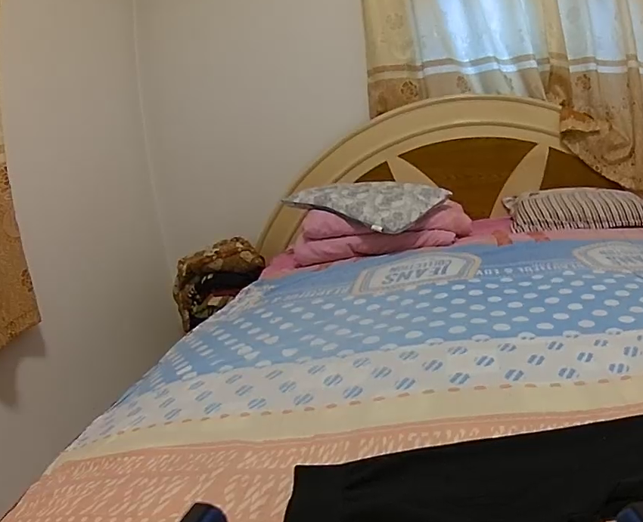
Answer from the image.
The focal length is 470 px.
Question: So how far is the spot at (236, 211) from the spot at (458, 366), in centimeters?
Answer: 178.4 centimeters

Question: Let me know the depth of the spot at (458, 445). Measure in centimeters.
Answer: 41.5 centimeters

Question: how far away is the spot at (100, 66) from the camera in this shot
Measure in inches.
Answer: 73.9 inches

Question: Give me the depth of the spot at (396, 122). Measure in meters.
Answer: 1.997 meters

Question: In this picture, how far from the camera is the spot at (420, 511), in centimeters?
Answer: 32.4 centimeters

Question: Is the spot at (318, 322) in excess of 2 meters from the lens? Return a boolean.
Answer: false

